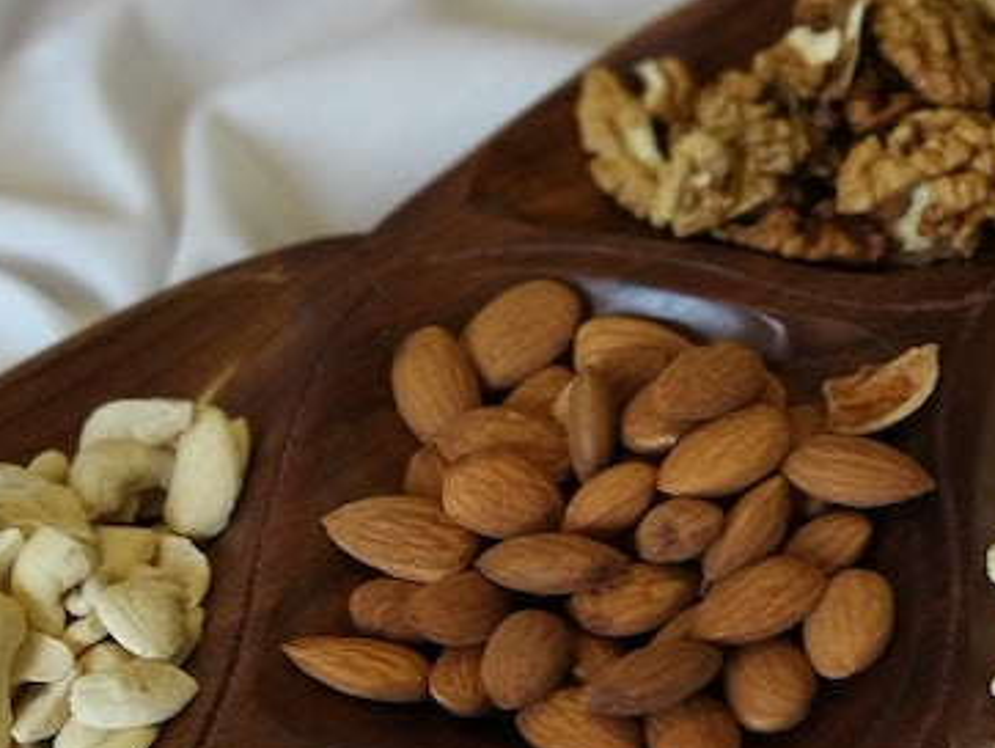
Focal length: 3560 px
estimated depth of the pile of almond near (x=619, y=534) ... 52.8 cm
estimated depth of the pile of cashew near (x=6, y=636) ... 51.2 cm
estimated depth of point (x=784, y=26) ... 59.7 cm
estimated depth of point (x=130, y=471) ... 54.2 cm
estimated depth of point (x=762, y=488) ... 52.7 cm
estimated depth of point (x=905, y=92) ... 57.8 cm
